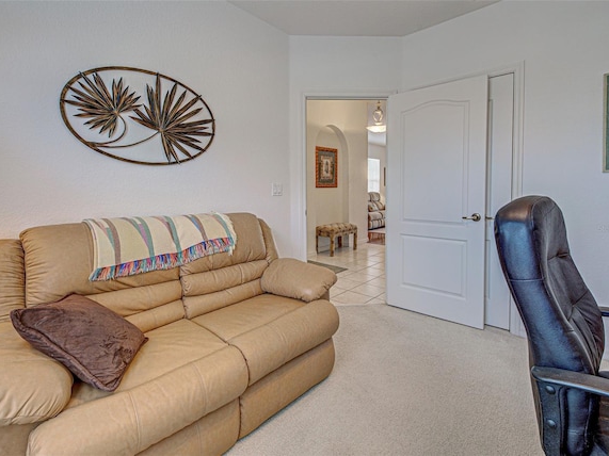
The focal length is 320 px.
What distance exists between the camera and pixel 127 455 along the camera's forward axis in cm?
104

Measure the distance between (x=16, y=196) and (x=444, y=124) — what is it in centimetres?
309

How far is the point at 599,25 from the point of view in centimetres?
224

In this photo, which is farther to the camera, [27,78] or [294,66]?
[294,66]

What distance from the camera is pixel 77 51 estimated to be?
188 centimetres

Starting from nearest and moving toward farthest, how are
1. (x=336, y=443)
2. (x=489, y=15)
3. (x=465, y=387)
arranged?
(x=336, y=443) → (x=465, y=387) → (x=489, y=15)

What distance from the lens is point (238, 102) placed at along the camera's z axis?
273cm

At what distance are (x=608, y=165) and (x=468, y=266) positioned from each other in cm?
113

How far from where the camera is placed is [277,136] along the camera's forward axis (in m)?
3.08

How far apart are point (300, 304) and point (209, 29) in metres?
2.18

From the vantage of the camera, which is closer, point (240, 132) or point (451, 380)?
point (451, 380)

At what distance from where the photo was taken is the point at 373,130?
6757mm

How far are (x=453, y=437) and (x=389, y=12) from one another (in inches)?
120

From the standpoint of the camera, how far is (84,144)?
6.27 ft

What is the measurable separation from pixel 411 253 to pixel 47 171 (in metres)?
2.89

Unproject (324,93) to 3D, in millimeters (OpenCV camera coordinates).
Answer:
(193, -1309, 3160)

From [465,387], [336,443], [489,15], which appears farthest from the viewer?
[489,15]

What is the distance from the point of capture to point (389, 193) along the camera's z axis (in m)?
3.29

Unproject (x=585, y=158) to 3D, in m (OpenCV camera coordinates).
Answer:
(1.95, -0.49, 2.32)

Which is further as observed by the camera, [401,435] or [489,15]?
[489,15]

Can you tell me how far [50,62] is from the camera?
1.79 meters

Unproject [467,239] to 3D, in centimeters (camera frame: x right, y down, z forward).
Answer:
(138, 10, 279)

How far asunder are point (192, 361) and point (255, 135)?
2.07 meters
